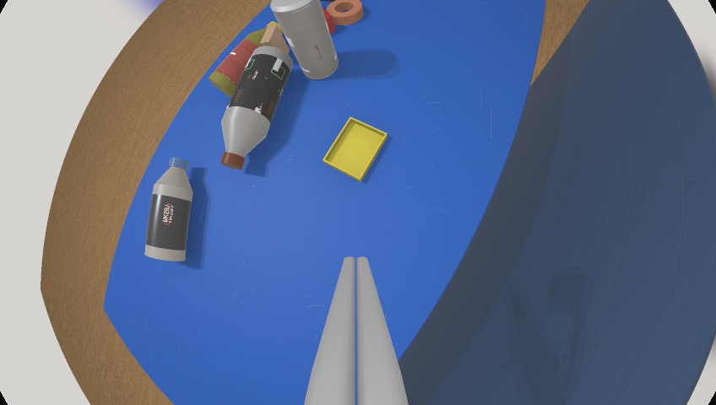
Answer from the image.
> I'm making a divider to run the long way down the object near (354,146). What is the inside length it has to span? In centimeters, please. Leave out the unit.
6.0
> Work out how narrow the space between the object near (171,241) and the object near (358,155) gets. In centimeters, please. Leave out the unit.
19.2
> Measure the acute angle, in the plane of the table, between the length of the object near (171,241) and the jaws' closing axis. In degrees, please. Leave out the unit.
85
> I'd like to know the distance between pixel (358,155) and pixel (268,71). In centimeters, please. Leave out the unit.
15.9
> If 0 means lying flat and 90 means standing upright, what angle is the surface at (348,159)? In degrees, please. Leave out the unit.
0
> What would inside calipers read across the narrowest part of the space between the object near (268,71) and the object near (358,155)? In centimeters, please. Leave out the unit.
8.2
